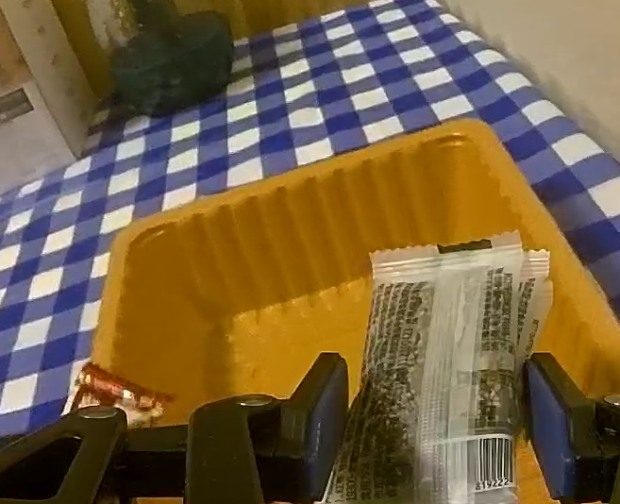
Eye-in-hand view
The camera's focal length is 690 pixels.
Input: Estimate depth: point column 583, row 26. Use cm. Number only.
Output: 39.6
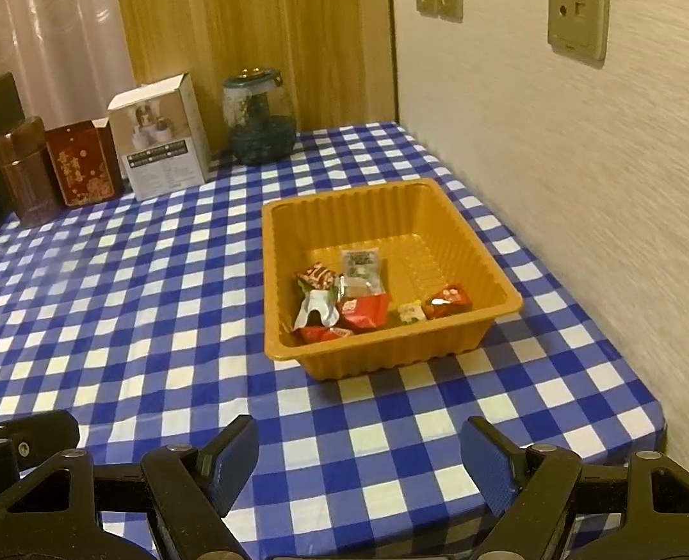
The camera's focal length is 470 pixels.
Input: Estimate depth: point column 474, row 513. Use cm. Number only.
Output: 30.4
